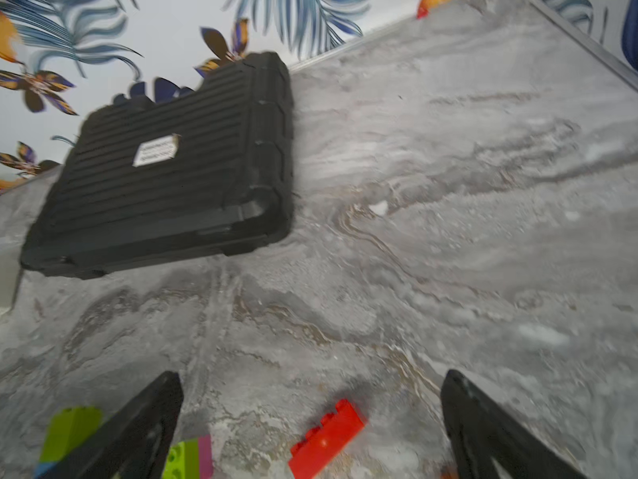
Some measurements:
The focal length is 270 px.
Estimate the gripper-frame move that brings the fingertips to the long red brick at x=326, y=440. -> Right: 9 mm, down: 140 mm, forward: 58 mm.
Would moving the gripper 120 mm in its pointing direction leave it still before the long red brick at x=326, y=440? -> No.
